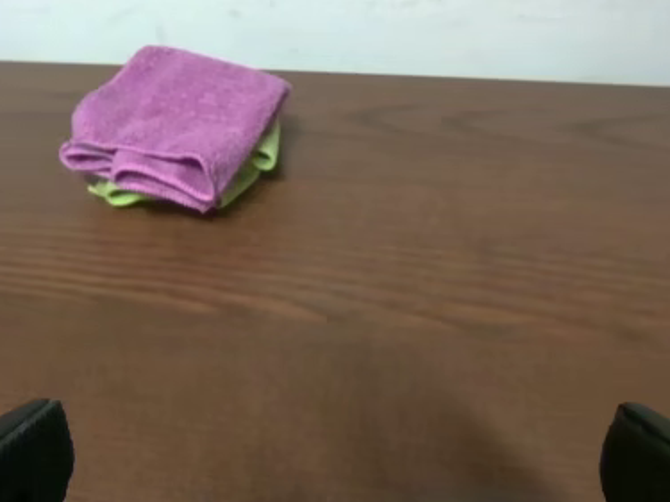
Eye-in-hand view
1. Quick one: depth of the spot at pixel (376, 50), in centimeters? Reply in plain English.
The distance from the camera to the spot at pixel (376, 50) is 60.2cm.
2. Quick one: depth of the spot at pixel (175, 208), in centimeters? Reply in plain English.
The distance from the camera to the spot at pixel (175, 208) is 41.1cm.
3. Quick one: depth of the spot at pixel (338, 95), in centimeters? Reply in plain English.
The distance from the camera to the spot at pixel (338, 95) is 55.4cm.
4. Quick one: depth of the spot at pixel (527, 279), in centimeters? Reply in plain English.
The distance from the camera to the spot at pixel (527, 279) is 35.5cm.
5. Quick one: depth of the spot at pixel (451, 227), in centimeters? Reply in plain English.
The distance from the camera to the spot at pixel (451, 227) is 39.4cm.
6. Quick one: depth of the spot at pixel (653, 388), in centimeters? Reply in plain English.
The distance from the camera to the spot at pixel (653, 388) is 29.4cm.
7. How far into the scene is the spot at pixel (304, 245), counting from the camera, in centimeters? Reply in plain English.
From the viewpoint of this photo, the spot at pixel (304, 245) is 38.0cm away.
